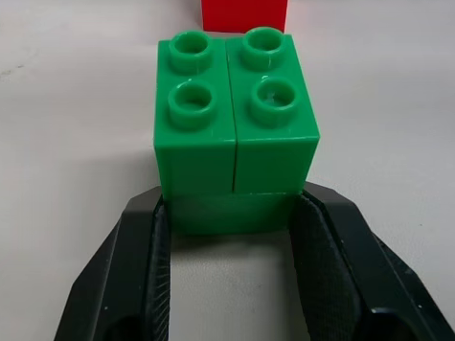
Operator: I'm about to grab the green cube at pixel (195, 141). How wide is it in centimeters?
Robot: Best guess: 1.6 centimetres.
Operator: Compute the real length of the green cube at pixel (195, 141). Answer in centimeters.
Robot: 3.9 centimetres end to end.
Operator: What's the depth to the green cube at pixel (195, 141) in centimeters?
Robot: About 7.6 centimetres.
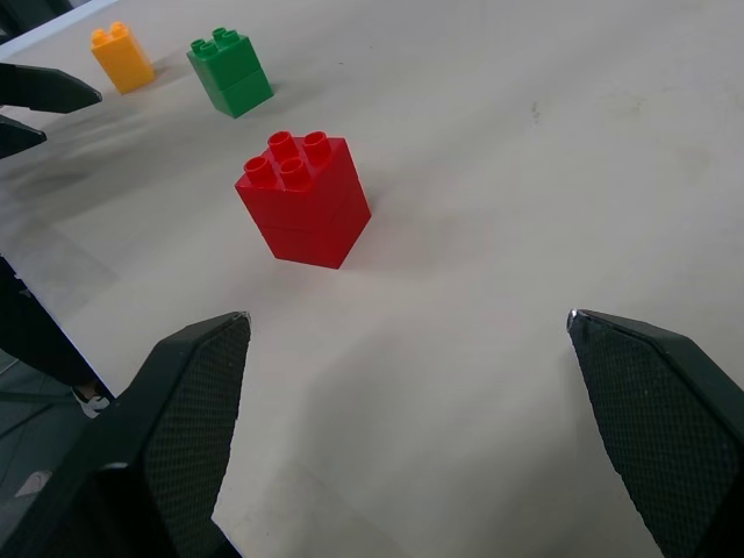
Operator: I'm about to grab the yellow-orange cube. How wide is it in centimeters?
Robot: Best guess: 3.3 centimetres.
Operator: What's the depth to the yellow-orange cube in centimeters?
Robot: About 34.8 centimetres.
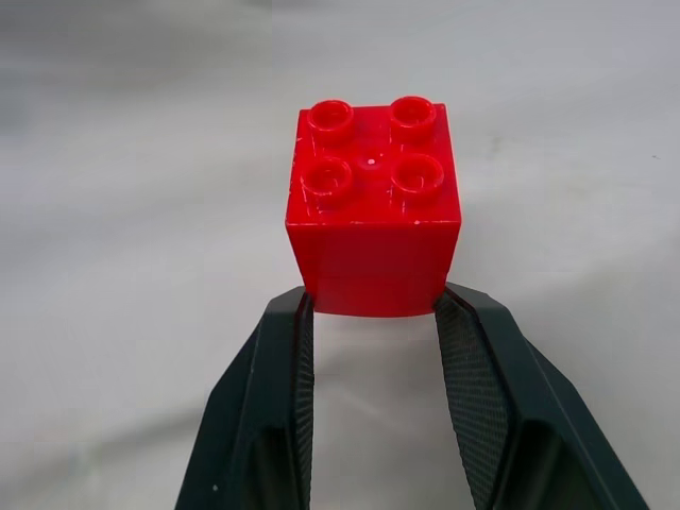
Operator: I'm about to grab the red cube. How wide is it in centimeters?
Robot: Best guess: 3.1 centimetres.
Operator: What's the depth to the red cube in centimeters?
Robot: About 7.7 centimetres.
